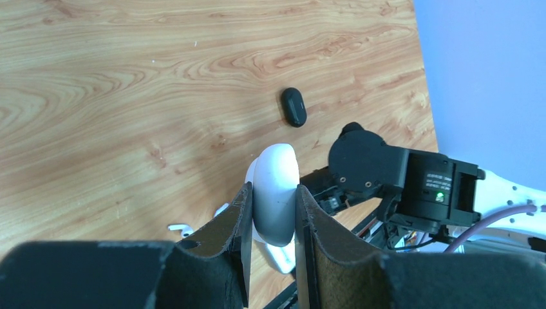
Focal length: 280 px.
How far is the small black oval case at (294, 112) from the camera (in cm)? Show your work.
Physical span ~ 6.4 cm
Edges: (288, 88), (299, 126)
Span in the image = sqrt((299 - 288)**2 + (126 - 88)**2) = 40 px
Depth = focal length * physical span / span in the image = 280 * 6.4 / 40 = 44.8 cm
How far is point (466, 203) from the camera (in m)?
0.28
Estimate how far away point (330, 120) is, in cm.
54.7
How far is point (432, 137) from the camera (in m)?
0.83
